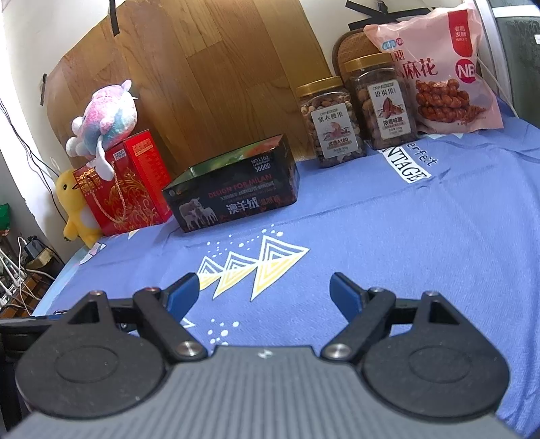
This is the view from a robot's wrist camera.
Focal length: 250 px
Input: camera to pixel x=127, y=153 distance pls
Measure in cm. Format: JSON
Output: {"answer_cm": 43.1}
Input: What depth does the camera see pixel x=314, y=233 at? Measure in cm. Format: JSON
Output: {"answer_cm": 26.7}
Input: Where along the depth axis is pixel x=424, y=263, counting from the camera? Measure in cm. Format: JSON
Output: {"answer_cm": 17.0}
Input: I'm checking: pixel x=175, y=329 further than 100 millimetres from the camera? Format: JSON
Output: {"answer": false}
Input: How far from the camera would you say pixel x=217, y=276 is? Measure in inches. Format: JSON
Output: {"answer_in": 10.8}
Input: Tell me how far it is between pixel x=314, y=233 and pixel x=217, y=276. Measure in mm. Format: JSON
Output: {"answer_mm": 118}
